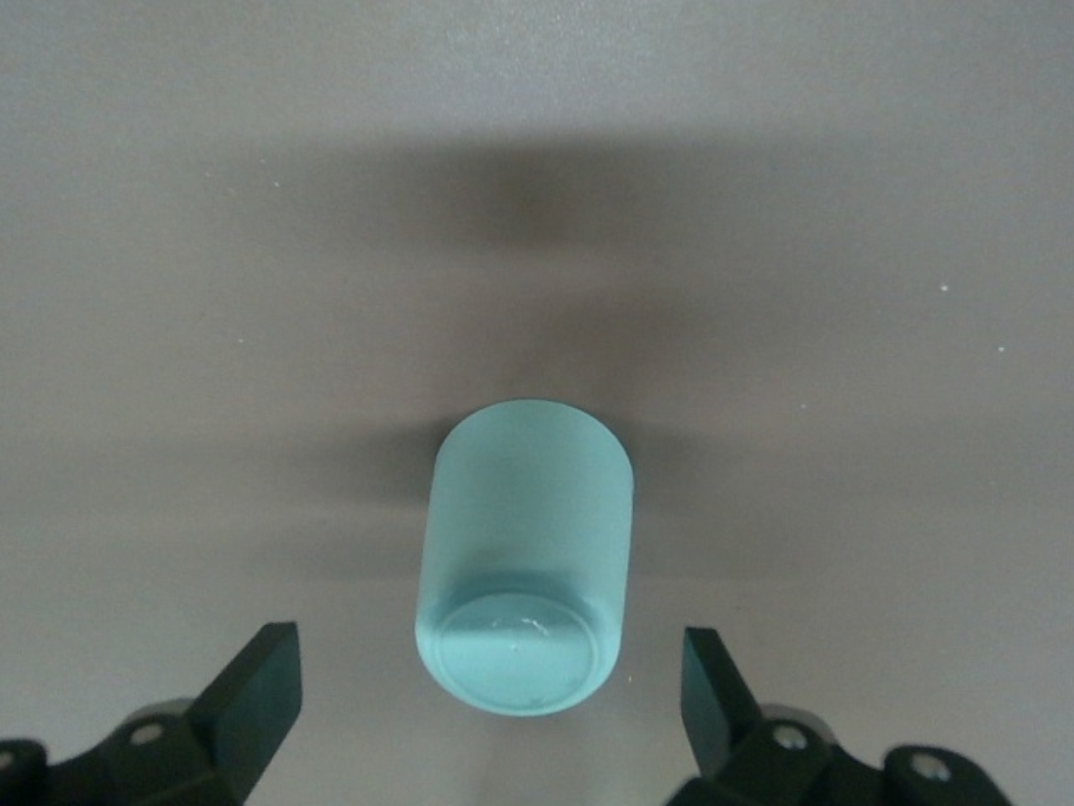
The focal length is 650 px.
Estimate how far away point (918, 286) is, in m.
0.210
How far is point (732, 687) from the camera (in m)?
0.121
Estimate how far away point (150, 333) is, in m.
0.228
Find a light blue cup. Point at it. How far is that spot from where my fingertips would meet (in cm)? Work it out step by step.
Where the fingertips would meet: pixel (498, 642), depth ≈ 16.4 cm
Light blue cup: pixel (527, 529), depth ≈ 18.2 cm
Ahead = object depth - fingertip depth = 18.2 - 16.4 = 1.8 cm
Right of the fingertips ≈ 0.7 cm
Down from the fingertips ≈ -2.5 cm
Straight-line distance = √(ahead² + right² + down²) = √(1.8² + 0.7² + (-2.5)²) = 3.2 cm
